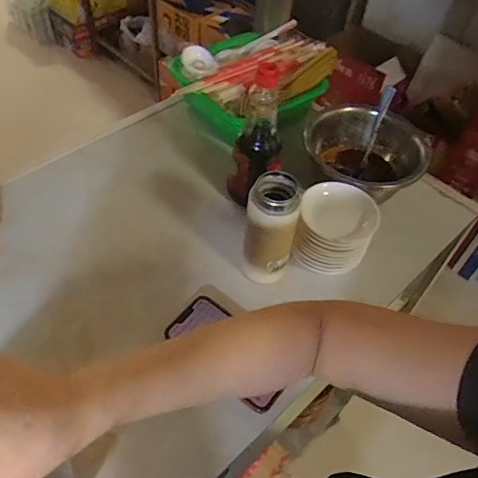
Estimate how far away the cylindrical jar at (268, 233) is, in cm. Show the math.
Opposite edges: (280, 170), (260, 283)
Real size ≈ 13.8 cm
Apparent size = √((280 - 260)² + (283 - 170)²) = 115 px
Focal length ≈ 480 px
Depth = focal length · real size / apparent size = 480 · 13.8 / 115 = 57.6 cm
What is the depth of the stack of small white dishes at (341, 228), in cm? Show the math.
Opposite edges: (334, 181), (334, 275)
Real size ≈ 12.0 cm
Apparent size = 275 - 181 = 94 px
Depth = focal length · real size / apparent size = 480 · 12.0 / 94 = 61.3 cm
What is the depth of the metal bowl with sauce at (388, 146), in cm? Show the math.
Opposite edges: (305, 151), (430, 151)
Real size ≈ 18.8 cm
Apparent size = 430 - 305 = 125 px
Depth = focal length · real size / apparent size = 480 · 18.8 / 125 = 72.2 cm
